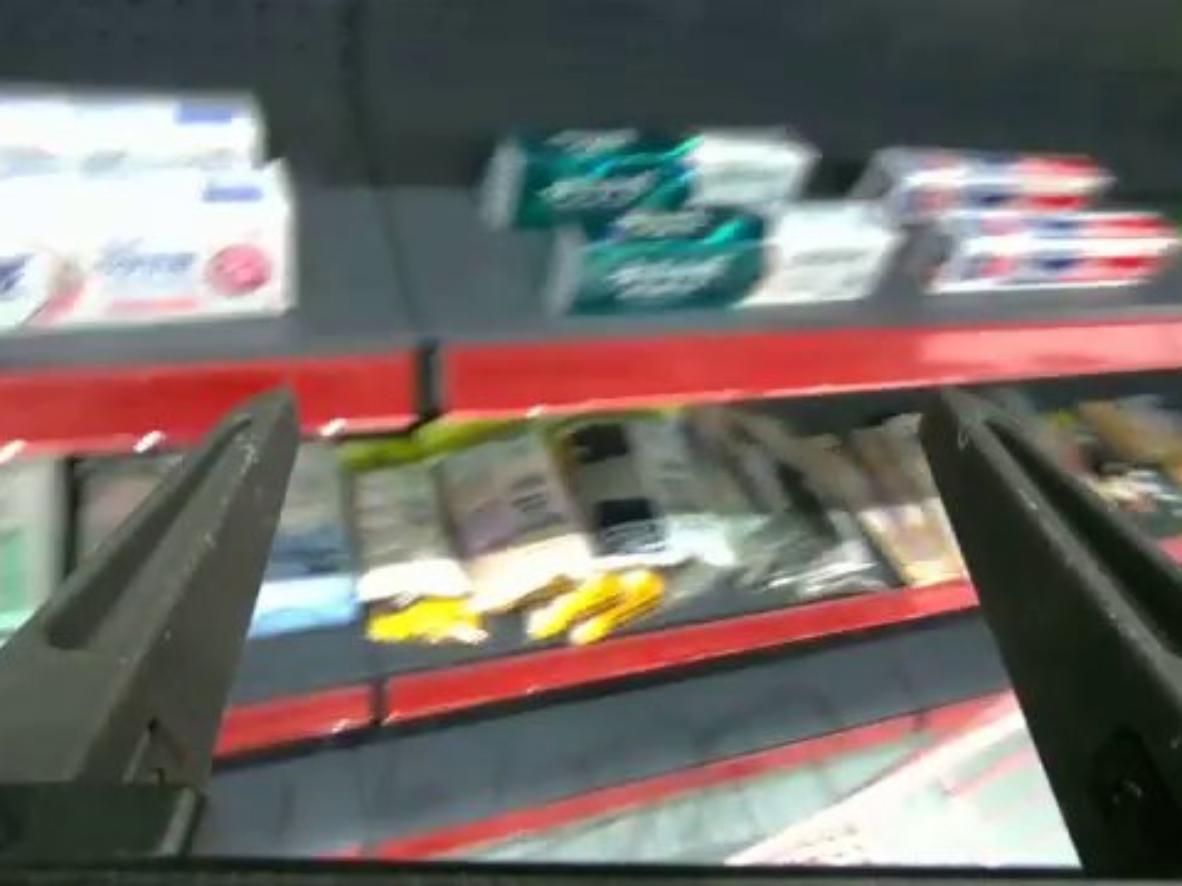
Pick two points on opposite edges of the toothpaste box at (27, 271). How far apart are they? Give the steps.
Real size ≈ 6.8 cm
Opposite edges: (27, 168), (27, 328)
Apparent size = 328 - 168 = 160 px
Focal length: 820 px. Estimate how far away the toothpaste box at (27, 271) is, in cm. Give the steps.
Depth = focal length · real size / apparent size = 820 · 6.8 / 160 = 34.9 cm
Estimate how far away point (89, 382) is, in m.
0.357
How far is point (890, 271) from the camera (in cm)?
56.4
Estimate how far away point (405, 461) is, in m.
0.854
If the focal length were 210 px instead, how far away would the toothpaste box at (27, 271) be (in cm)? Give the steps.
Depth = focal length · real size / apparent size = 210 · 6.8 / 160 = 8.9 cm
